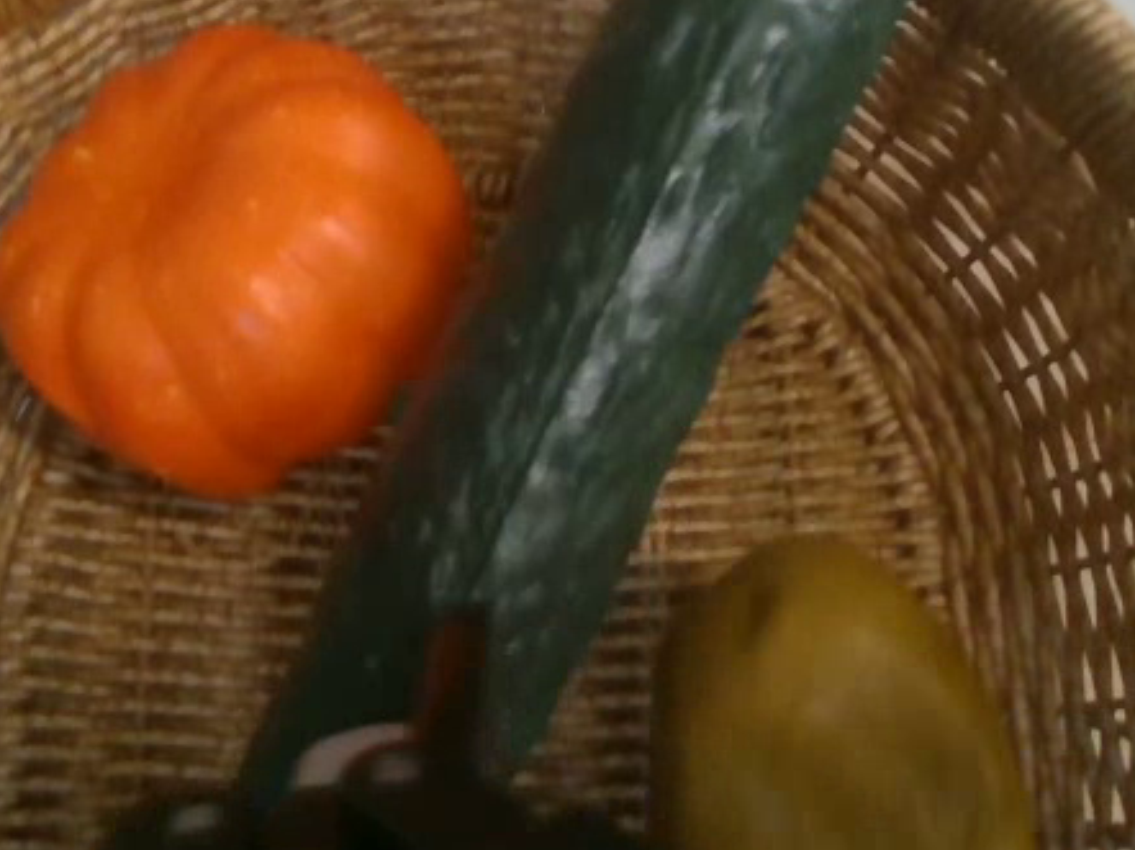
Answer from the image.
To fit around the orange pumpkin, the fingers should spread 76 millimetres.
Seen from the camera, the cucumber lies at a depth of 210 millimetres.
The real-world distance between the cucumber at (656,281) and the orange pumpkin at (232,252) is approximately 68 millimetres.
